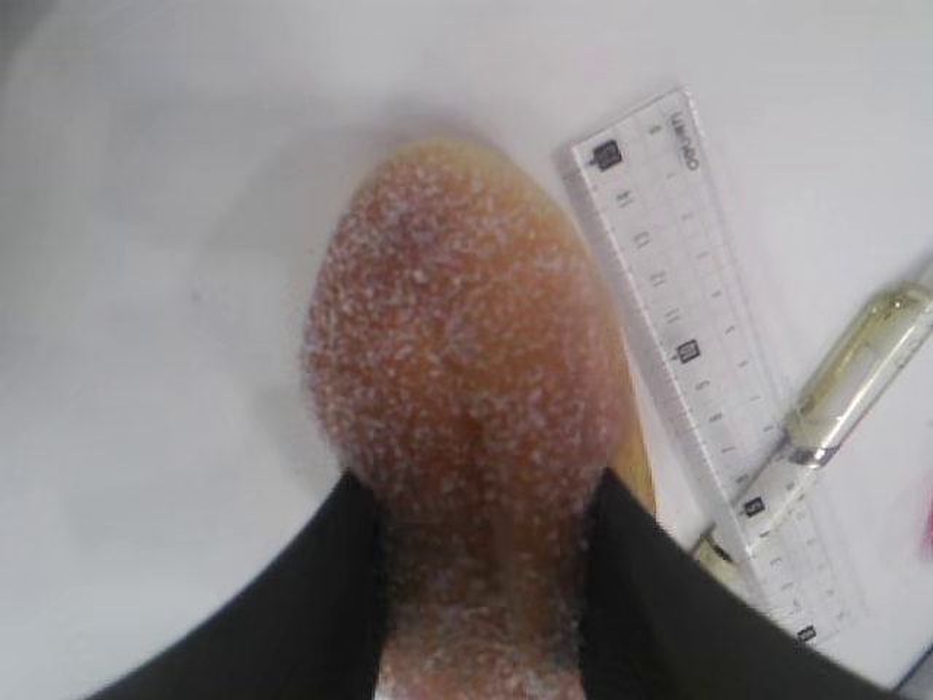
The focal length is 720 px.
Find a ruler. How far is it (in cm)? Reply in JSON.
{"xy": [639, 185], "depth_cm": 14.8}
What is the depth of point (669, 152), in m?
0.147
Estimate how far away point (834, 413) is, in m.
0.181
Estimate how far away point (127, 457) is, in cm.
14.5
